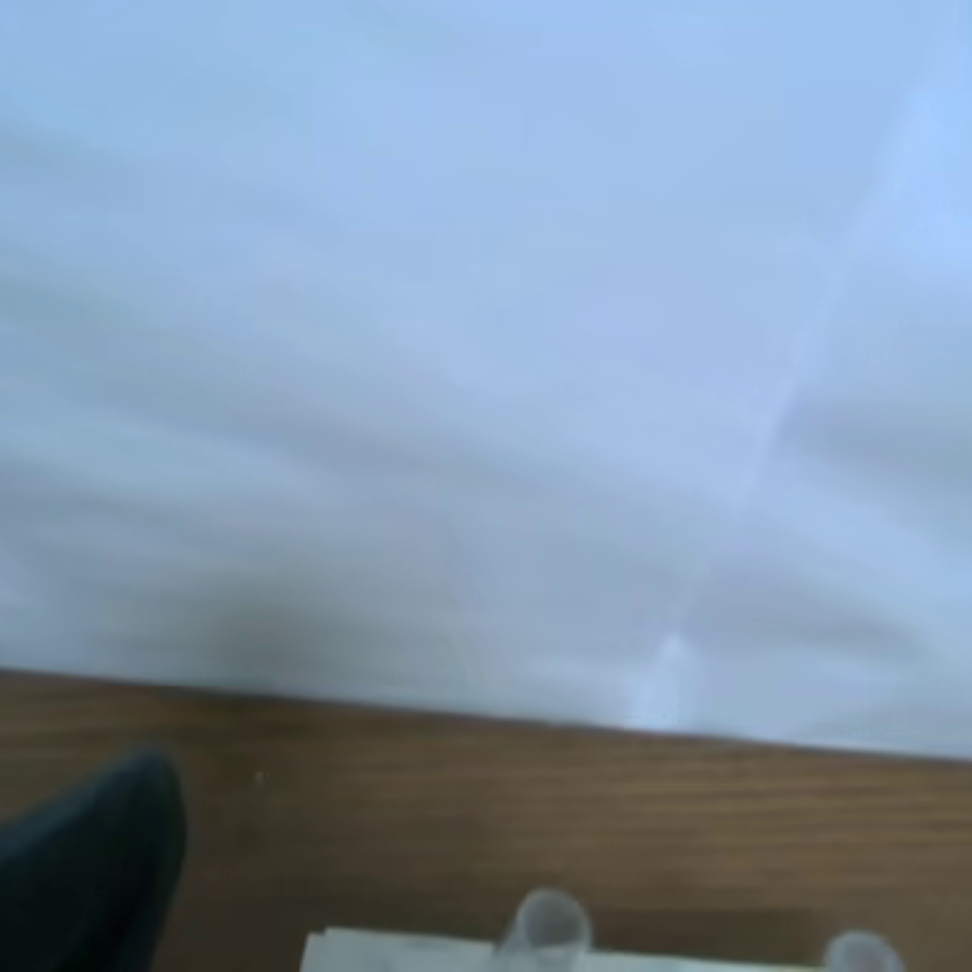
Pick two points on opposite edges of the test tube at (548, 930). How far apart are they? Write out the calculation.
Physical size ≈ 2.2 cm
Opposite edges: (508, 930), (589, 930)
Size in pixels = 589 - 508 = 81 px
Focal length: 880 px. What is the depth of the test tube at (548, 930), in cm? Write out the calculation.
Distance from the camera = focal length · physical size / size in pixels = 880 · 2.2 / 81 = 23.9 cm
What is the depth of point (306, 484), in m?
0.296
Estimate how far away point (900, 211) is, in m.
0.249
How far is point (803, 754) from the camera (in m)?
0.396
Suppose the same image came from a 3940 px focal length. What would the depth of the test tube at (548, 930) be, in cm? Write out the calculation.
Distance from the camera = focal length · physical size / size in pixels = 3940 · 2.2 / 81 = 107.0 cm
